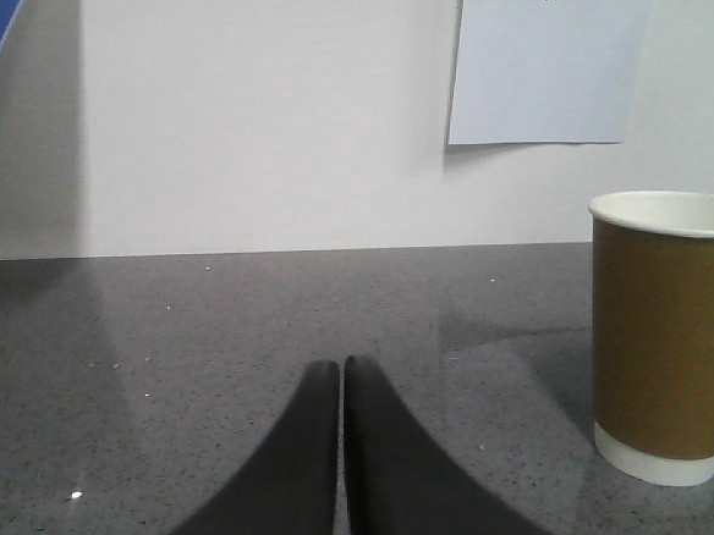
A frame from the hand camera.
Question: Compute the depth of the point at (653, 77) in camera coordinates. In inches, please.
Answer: 25.2 in.

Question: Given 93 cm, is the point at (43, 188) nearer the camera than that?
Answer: Yes.

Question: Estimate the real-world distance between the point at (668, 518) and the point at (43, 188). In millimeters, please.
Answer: 586 mm.

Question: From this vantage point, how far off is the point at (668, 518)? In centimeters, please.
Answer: 27.9 cm.

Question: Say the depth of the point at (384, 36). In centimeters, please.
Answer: 59.0 cm.

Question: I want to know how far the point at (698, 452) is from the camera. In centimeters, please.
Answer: 29.1 cm.

